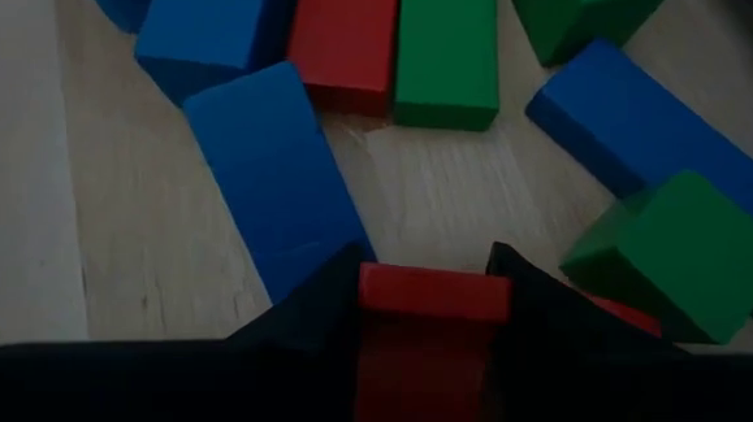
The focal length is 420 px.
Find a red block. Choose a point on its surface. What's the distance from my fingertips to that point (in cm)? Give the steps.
Where the fingertips would meet: at (425, 261), depth ≈ 10.9 cm
Red block: at (433, 295), depth ≈ 7.8 cm
Ahead = object depth − fingertip depth = 7.8 − 10.9 = -3.1 cm
Right of the fingertips ≈ -0.1 cm
Down from the fingertips ≈ 0.1 cm
Distance = √(ahead² + right² + down²) = √((-3.1)² + (-0.1)² + 0.1²) = 3.1 cm
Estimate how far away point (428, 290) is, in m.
0.078
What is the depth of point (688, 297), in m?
0.091
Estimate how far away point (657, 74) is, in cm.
14.3
